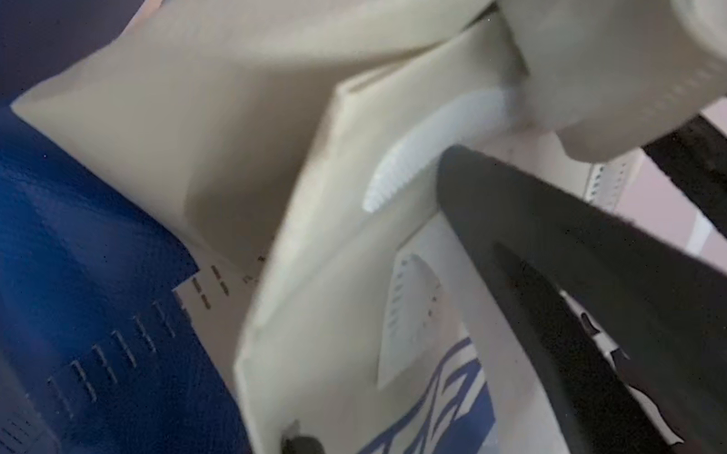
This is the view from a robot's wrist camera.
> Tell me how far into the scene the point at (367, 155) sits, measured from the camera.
The picture puts the point at (367, 155) at a depth of 7.9 cm.
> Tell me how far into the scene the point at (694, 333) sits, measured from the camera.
The picture puts the point at (694, 333) at a depth of 8.0 cm.
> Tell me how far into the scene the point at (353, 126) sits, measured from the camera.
The picture puts the point at (353, 126) at a depth of 7.2 cm.
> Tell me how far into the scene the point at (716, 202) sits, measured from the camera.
The picture puts the point at (716, 202) at a depth of 13.0 cm.
